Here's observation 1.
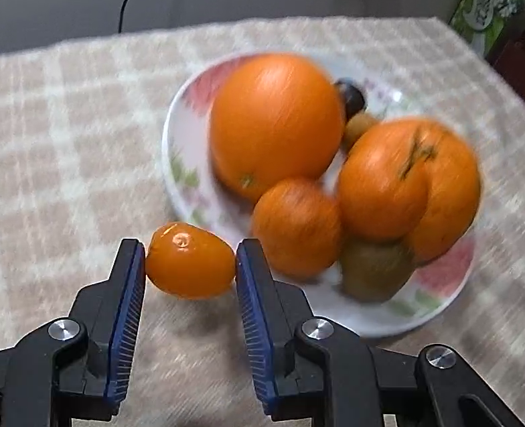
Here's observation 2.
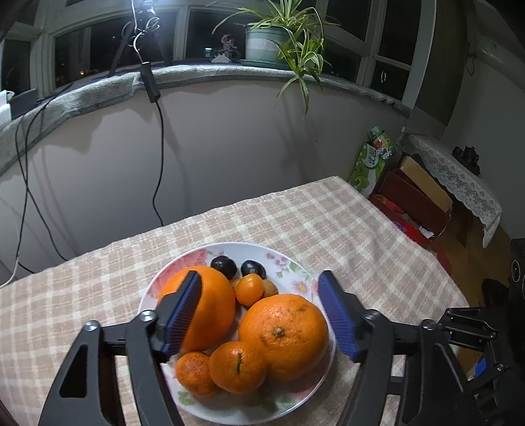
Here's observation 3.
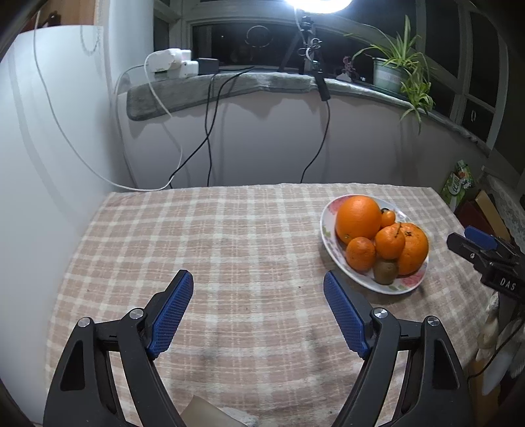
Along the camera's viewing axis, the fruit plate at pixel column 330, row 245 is 23.3 centimetres out.
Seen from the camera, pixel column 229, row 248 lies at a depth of 26.4 centimetres.
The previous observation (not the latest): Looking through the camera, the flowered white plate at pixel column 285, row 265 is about 21.5 centimetres away.
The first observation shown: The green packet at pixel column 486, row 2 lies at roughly 67.6 centimetres from the camera.
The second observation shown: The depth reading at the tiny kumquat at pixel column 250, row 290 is 16.8 centimetres.
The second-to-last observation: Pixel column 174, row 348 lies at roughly 6.3 centimetres from the camera.
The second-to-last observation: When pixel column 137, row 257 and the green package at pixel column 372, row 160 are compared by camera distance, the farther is the green package at pixel column 372, row 160.
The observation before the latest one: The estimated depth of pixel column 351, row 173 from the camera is 79.0 centimetres.
